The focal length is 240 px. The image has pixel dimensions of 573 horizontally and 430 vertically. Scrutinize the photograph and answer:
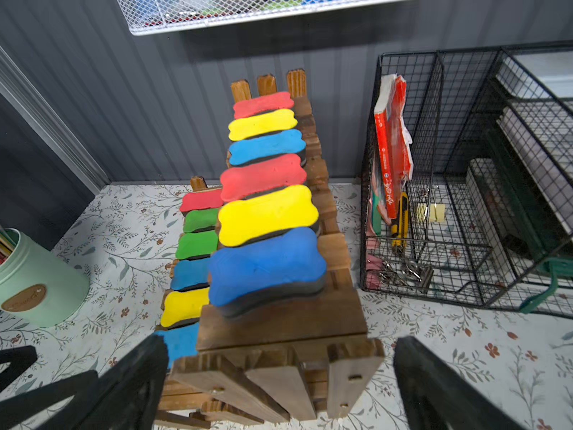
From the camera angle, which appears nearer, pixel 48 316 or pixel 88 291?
pixel 48 316

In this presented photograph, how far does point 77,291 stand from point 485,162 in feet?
2.828

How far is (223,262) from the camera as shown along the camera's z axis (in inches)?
6.01

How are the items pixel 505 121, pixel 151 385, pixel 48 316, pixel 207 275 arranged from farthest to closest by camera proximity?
pixel 48 316
pixel 505 121
pixel 207 275
pixel 151 385

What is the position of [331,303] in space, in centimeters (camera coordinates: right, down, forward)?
(2.7, 5.0, 14.8)

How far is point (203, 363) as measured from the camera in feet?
0.368

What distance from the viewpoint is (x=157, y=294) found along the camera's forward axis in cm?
47.7

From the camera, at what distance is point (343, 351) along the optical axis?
0.107 metres

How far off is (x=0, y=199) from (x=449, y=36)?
93.1 centimetres

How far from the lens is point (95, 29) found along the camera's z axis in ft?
1.455

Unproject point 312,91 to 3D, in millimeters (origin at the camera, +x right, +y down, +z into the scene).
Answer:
(50, -227, 471)

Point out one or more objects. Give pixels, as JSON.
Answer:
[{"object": "black wire rack", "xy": [470, 223]}]

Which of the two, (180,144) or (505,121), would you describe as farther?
(180,144)

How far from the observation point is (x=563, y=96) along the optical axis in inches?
13.45

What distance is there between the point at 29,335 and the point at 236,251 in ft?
1.881

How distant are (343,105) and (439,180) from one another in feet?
0.939

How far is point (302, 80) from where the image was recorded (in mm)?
303

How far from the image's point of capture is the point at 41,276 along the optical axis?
41.0 centimetres
